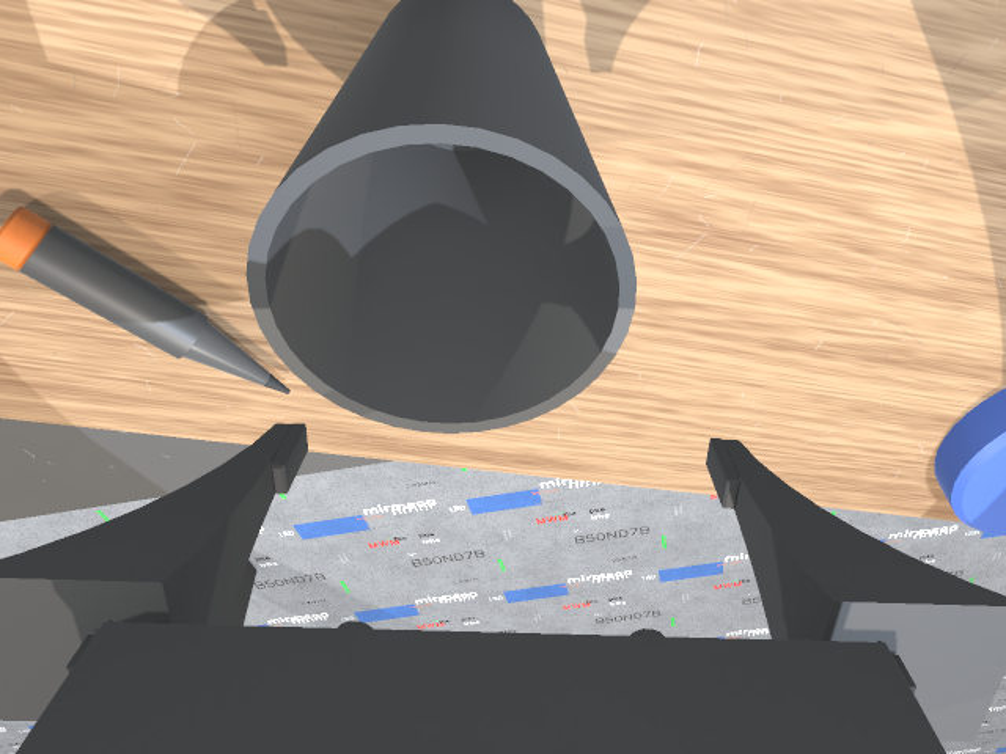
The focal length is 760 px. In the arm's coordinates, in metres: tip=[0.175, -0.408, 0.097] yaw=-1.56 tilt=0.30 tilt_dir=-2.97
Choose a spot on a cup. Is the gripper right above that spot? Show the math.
Cup: pixel (445, 233)
Going straight down, the gripper lands at: (508, 394)
Error right in the picture ≈ -0.015 m
Error up in the picture ≈ 0.003 m
Picture right, in the arm's axes = (cos(yaw), sin(yaw)) = (cos(-1.56), sin(-1.56)) = (0.011, -1.000)
Picture up, in the arm's axes = (-sin(yaw), cos(yaw)) = (1.000, 0.011)
Move = error right * picture right + error up * picture up = -0.015 * (0.011, -1.000) + 0.003 * (1.000, 0.011) = (0.003, 0.015) m
Target = tip + move = (0.175, -0.408) + (0.003, 0.015) = (0.178, -0.393) m
Length of the move = sqrt(0.003^2 + 0.015^2) = 0.015 m
Lined up (within 0.02 m)? 0.015 < 0.02, so yes
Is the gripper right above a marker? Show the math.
Marker: pixel (120, 296)
Going straight down, the gripper lands at: (508, 394)
Error right in the picture ≈ -0.115 m
Error up in the picture ≈ -0.039 m (as if seen from straight overhead; perspective puts the point's pixel above the landing spot)
Picture right, in the arm's axes = (cos(yaw), sin(yaw)) = (cos(-1.56), sin(-1.56)) = (0.011, -1.000)
Picture up, in the arm's axes = (-sin(yaw), cos(yaw)) = (1.000, 0.011)
Move = error right * picture right + error up * picture up = -0.115 * (0.011, -1.000) + (-0.039) * (1.000, 0.011) = (-0.040, 0.115) m
Target = tip + move = (0.175, -0.408) + (-0.040, 0.115) = (0.135, -0.293) m
Length of the move = sqrt((-0.040)^2 + 0.115^2) = 0.122 m
Lined up (within 0.02 m)? 0.122 >= 0.02, so no
